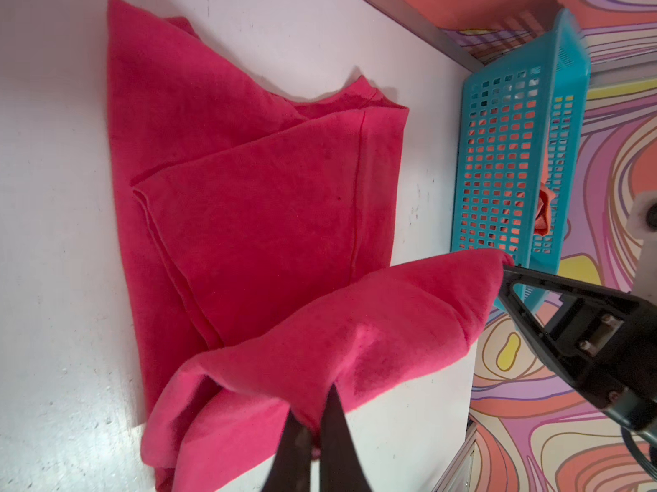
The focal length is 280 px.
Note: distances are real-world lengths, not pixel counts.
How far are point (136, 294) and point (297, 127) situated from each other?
14.9 centimetres

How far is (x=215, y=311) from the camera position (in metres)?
0.184

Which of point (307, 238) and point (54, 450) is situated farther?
point (307, 238)

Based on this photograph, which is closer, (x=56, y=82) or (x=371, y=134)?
(x=56, y=82)

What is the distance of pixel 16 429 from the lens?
0.409 feet

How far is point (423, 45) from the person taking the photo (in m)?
0.312

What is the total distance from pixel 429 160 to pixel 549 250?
1.132 ft

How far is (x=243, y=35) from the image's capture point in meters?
0.171

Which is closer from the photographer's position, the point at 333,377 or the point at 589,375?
the point at 333,377

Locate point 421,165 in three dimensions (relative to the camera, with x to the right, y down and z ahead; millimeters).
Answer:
(112, -92, 349)

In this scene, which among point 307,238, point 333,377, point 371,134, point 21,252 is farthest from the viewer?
point 371,134

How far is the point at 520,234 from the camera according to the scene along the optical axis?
359 mm

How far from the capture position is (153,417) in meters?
0.144

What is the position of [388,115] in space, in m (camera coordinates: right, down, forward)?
(0.059, -0.121, 0.281)

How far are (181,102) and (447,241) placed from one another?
15.46 inches

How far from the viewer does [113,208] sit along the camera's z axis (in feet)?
0.452

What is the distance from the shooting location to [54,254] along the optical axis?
0.124 metres

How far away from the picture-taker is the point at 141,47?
135mm

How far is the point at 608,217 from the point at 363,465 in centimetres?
56.4

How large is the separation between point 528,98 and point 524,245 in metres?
0.160

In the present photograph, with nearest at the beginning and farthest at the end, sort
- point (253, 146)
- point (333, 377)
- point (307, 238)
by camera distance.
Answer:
1. point (333, 377)
2. point (253, 146)
3. point (307, 238)

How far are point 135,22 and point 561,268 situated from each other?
717mm

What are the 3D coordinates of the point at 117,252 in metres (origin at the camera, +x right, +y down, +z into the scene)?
(-0.112, 0.003, 0.142)
